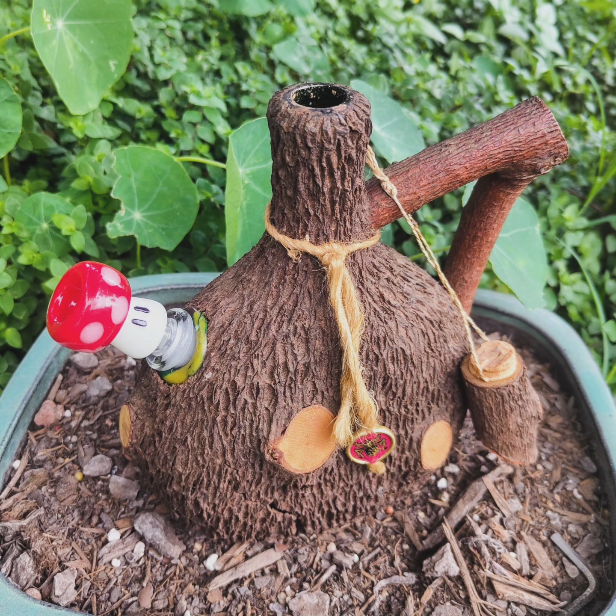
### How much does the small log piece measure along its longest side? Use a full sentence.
The true length of the small log piece, not its pixel size, is 2.1 inches.

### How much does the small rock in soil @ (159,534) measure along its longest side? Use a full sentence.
The true length of the small rock in soil @ (159,534), not its pixel size, is 1.0 inches.

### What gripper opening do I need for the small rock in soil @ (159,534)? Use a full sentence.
The true width of the small rock in soil @ (159,534) is 0.5 inches.

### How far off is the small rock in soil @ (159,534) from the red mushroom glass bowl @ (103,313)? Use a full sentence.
Between the red mushroom glass bowl @ (103,313) and the small rock in soil @ (159,534), the distance is 4.6 inches.

